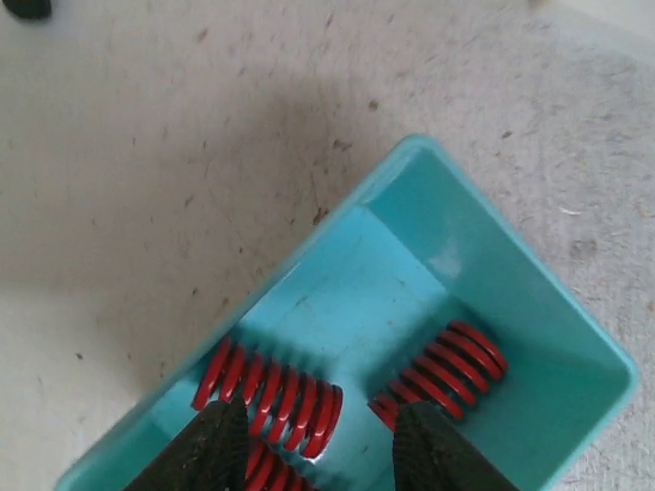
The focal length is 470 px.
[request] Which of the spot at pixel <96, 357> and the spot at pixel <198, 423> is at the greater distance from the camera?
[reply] The spot at pixel <96, 357>
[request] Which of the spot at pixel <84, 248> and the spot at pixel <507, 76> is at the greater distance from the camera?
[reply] The spot at pixel <507, 76>
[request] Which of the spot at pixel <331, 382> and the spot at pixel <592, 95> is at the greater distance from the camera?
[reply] The spot at pixel <592, 95>
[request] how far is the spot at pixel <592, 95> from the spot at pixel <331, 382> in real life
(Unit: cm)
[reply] 18.6 cm
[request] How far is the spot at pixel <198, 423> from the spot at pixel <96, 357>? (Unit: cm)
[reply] 12.7 cm
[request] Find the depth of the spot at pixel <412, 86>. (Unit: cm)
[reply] 21.3 cm
